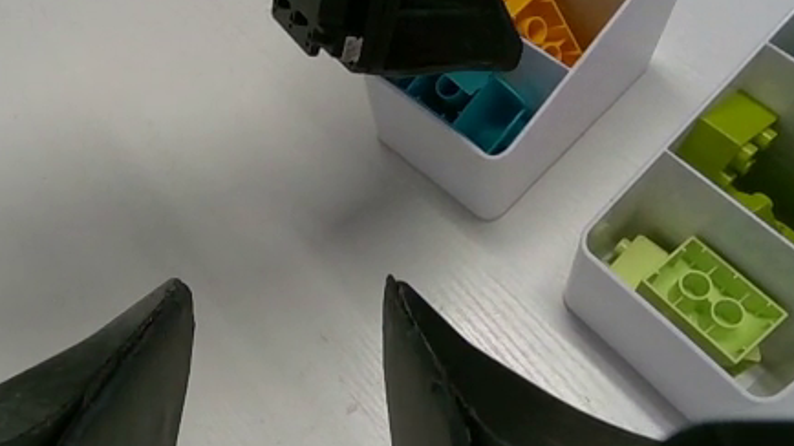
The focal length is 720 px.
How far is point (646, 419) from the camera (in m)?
0.332
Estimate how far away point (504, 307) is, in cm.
36.6
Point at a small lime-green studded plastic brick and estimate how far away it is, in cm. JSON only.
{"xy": [725, 141], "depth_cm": 28.6}
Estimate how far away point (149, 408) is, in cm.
11.0
